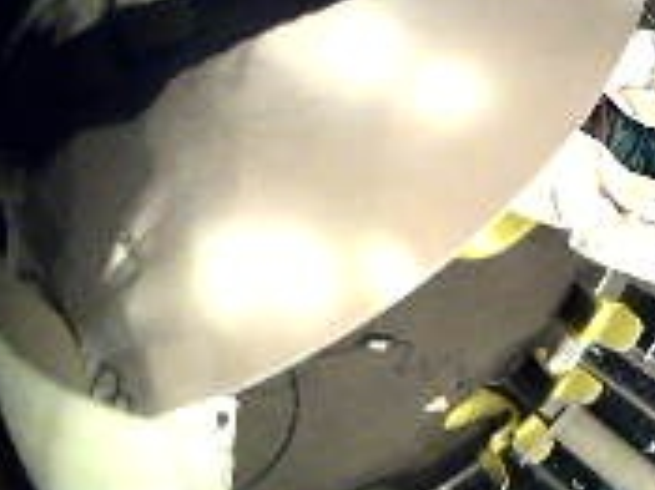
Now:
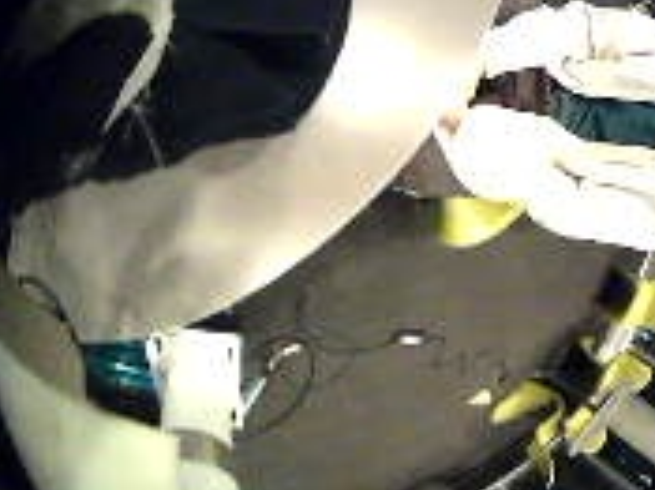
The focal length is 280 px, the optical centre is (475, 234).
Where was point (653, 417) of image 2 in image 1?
[598, 430]
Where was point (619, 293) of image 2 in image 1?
[576, 309]
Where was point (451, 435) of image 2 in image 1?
[405, 439]
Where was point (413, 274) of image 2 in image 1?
hidden
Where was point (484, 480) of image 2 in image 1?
[429, 484]
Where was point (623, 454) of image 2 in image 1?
[562, 462]
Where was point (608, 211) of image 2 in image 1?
[645, 246]
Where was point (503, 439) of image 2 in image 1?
[451, 444]
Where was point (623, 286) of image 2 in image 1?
[579, 302]
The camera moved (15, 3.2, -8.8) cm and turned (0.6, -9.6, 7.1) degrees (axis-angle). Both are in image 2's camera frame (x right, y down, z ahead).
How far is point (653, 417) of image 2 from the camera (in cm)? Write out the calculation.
In image 1: (598, 430)
Lens distortion: too large to triangulate
Depth by eye ~ 256.5 cm
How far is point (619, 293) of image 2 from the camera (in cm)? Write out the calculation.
In image 1: (576, 309)
Lens distortion: too large to triangulate
Depth by eye ~ 241.6 cm
